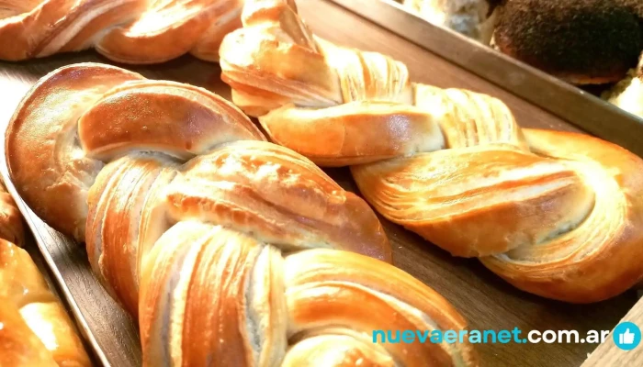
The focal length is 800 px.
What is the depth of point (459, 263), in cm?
32.7
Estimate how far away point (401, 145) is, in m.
0.331
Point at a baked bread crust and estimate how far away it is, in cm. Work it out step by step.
Position in the image: (216, 228)
Endpoints: (17, 111), (477, 364)
Apparent span = sqrt((477 - 17)**2 + (364 - 111)**2) = 525 px
Real span ~ 18.0 cm
Distance = focal length * real span / apparent span = 800 * 18.0 / 525 = 27.4 cm
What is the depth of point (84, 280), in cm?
31.8
